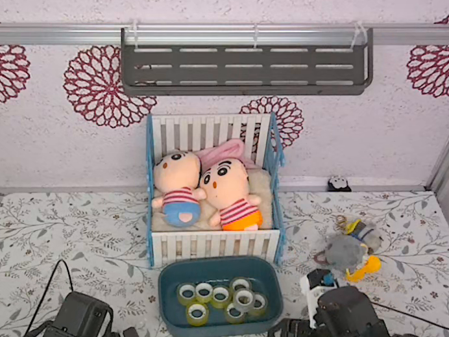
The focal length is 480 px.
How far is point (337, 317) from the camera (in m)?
0.645
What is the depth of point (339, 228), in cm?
116.0
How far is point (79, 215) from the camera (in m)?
1.194
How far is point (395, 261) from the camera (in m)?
1.105
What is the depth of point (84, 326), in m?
0.644
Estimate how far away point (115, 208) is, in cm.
121.2
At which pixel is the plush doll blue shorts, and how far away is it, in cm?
(178, 178), 108.2 cm
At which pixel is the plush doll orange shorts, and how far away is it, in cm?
(226, 187), 104.1 cm
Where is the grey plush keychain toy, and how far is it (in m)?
(342, 250), 1.036 m
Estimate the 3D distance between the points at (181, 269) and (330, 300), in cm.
42.0
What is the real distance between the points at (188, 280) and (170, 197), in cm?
18.9
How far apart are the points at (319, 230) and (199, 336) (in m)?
0.414
